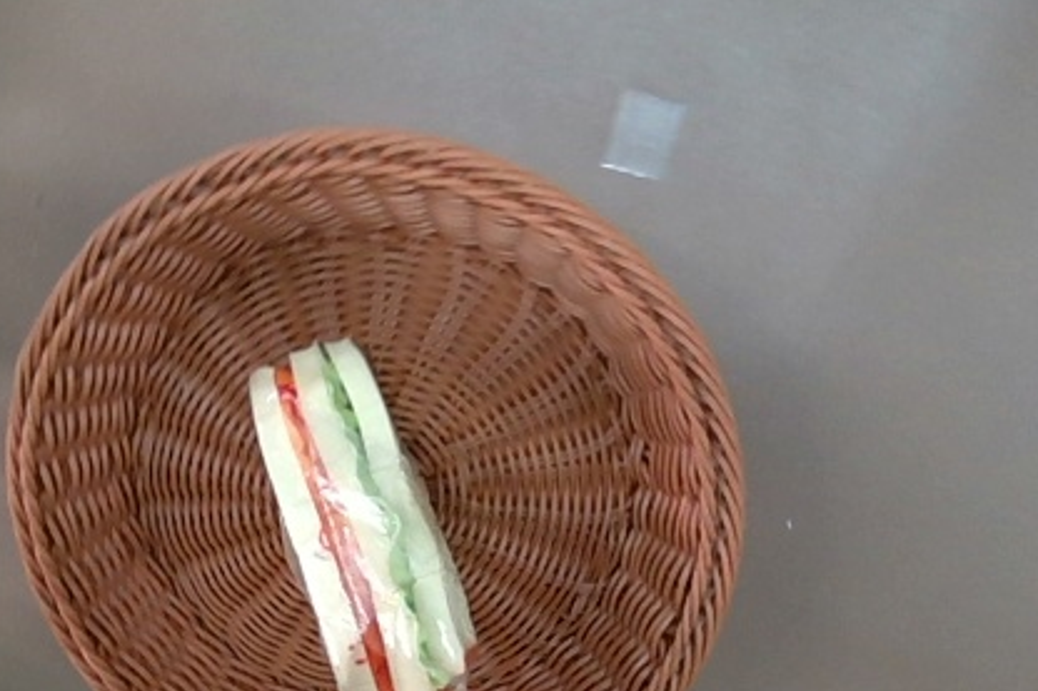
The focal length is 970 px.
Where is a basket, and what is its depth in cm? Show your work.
Position in the image: (545, 370)
Opposite edges: (8, 480), (739, 480)
Size in pixels = 739 - 8 = 731 px
Actual size ≈ 29.0 cm
Distance = focal length · actual size / size in pixels = 970 · 29.0 / 731 = 38.5 cm
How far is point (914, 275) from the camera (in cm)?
38.3
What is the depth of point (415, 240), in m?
0.395
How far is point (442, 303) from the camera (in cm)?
39.5
